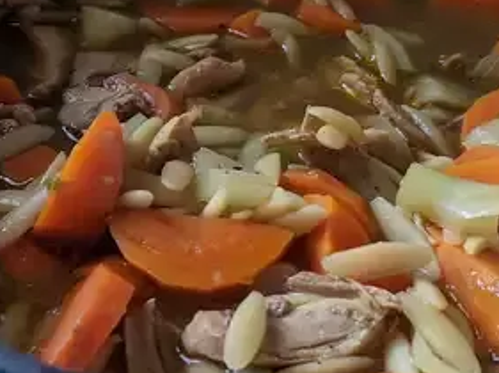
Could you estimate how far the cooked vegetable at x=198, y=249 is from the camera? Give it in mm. 346 mm from the camera.
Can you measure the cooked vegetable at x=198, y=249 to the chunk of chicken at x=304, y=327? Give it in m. About 0.026 m.
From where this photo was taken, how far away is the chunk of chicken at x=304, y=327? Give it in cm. The camera is 33.3 cm from the chunk of chicken at x=304, y=327.
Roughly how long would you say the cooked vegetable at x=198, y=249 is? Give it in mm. It's 31 mm long.
